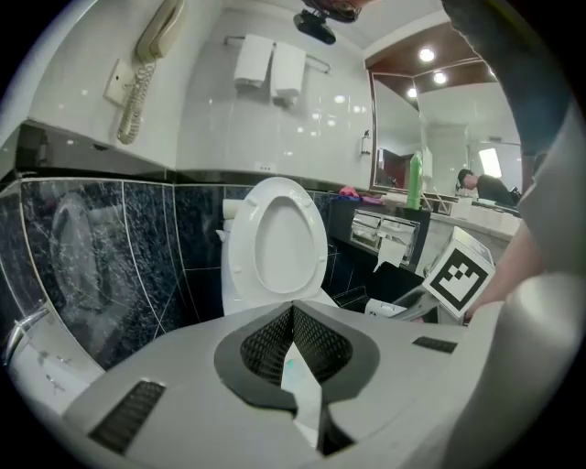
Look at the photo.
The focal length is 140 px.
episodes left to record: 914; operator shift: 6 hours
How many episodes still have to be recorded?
There are 914 episodes left to record.
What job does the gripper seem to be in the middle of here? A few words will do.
Possibly tidying or cleaning a bathroom
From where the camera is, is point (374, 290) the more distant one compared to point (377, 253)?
Yes.
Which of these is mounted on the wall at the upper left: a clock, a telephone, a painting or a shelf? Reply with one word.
Telephone
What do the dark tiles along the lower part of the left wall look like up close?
They are dark blue with a mottled, marble-like pattern of paler flecks and light lines between them.
